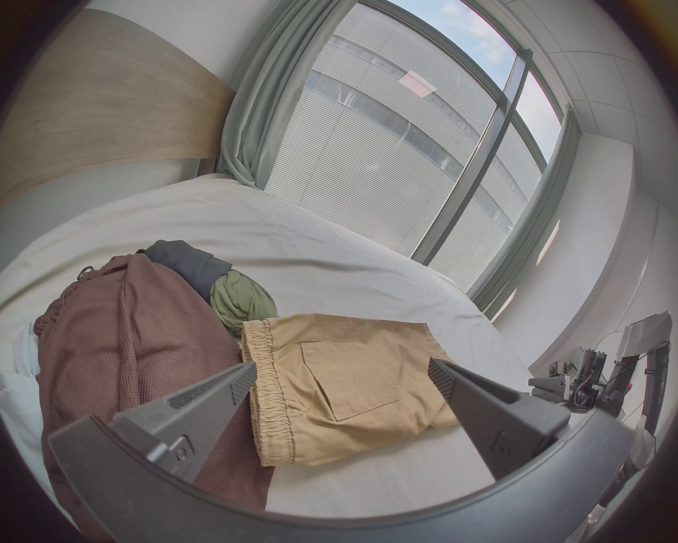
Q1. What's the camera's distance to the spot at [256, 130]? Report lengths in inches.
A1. 30.2 in

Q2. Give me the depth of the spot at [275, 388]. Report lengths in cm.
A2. 16.4 cm

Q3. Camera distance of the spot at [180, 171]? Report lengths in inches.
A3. 25.5 in

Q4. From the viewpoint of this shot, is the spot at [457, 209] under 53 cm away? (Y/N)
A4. N

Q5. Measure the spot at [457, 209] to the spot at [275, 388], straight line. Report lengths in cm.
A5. 153.9 cm

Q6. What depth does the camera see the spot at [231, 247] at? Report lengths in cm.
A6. 39.1 cm

